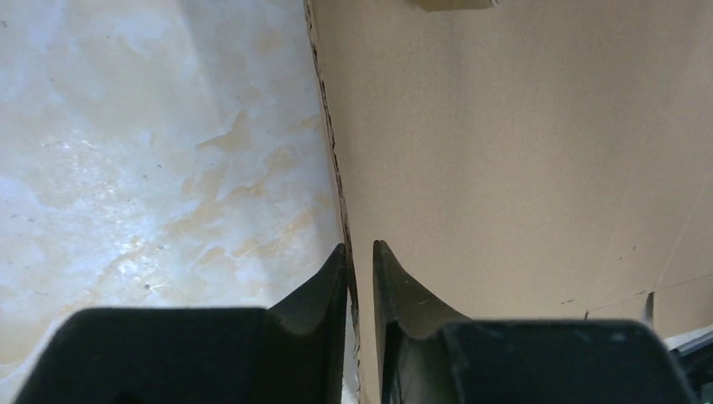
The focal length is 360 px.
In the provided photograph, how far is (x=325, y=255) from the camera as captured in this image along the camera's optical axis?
0.208 metres

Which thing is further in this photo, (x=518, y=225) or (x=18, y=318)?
(x=518, y=225)

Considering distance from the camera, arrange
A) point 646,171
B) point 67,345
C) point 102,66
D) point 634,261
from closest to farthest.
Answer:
point 67,345
point 102,66
point 646,171
point 634,261

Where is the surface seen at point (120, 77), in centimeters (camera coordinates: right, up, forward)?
(-10.2, 5.2, 15.2)

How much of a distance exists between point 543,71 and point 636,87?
6.3 centimetres

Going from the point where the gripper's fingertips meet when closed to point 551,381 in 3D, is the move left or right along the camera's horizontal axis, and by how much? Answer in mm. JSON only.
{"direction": "right", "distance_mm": 16}

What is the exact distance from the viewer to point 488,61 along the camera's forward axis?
0.182 m

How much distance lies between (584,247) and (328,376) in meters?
0.243

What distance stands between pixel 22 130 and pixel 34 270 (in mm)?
66

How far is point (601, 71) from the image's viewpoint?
0.647 feet

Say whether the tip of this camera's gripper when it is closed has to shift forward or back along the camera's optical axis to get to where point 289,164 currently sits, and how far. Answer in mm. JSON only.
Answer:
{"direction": "forward", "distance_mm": 36}

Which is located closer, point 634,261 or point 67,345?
point 67,345

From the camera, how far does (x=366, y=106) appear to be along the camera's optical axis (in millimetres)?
178

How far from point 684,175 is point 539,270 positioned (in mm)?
115

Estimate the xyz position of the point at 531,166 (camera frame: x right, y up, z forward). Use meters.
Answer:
(0.100, 0.021, 0.214)

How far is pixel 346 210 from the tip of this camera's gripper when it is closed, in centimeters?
5.3

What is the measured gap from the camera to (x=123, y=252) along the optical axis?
177 mm

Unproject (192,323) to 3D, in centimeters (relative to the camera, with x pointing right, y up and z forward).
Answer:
(-1.6, -1.1, 3.3)

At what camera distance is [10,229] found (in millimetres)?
160

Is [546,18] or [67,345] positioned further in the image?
[546,18]

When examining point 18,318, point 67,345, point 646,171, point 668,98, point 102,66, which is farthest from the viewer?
point 646,171

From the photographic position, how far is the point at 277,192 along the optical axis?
188 millimetres

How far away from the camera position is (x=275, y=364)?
0.135 ft

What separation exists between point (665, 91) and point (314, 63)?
20.4cm

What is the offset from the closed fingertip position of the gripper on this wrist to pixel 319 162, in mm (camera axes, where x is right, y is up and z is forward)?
(-22, 40, 39)

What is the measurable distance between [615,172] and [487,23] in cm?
13.3

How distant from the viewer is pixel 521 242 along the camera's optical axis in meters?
0.237
